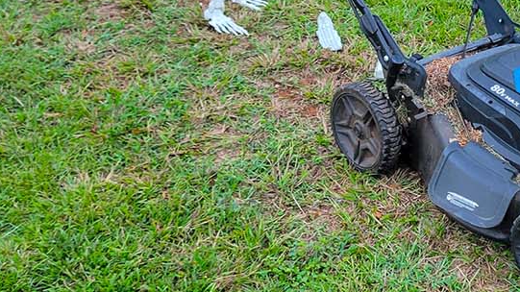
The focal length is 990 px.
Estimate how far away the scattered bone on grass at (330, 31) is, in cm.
387.3
